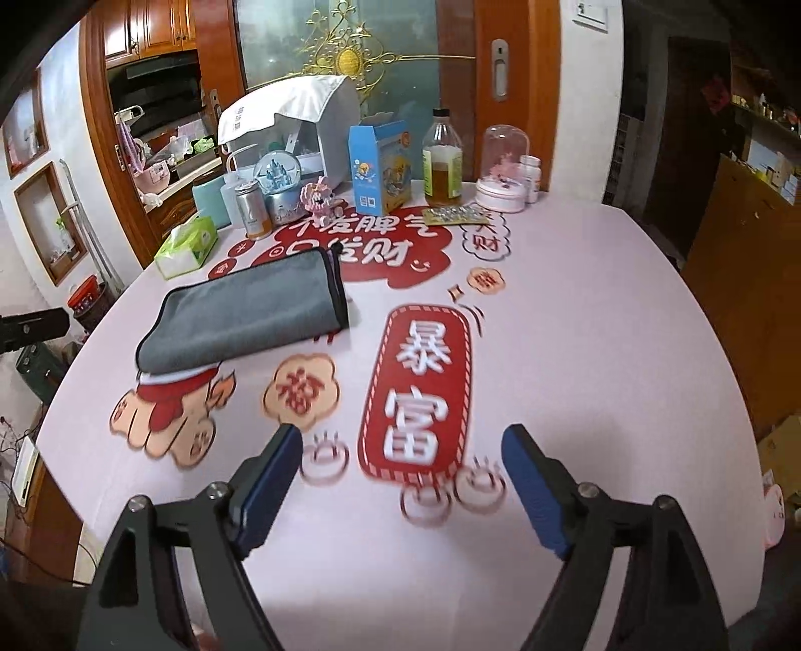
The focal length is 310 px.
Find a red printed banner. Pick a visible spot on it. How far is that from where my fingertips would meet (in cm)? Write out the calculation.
Where the fingertips would meet: pixel (404, 429), depth ≈ 12.9 cm
Red printed banner: pixel (420, 390), depth ≈ 29.0 cm
Forward = object depth − fingertip depth = 29.0 − 12.9 = 16.1 cm
Right of the fingertips ≈ 1.7 cm
Down from the fingertips ≈ 0.7 cm
Distance = √(forward² + right² + down²) = √(16.1² + 1.7² + 0.7²) = 16.2 cm
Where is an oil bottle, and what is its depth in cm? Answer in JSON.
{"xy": [441, 160], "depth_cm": 48.3}
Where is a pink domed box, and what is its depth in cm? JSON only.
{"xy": [502, 170], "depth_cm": 50.9}
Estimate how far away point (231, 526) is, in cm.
6.2
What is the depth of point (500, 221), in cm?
51.9
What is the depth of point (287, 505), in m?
0.22
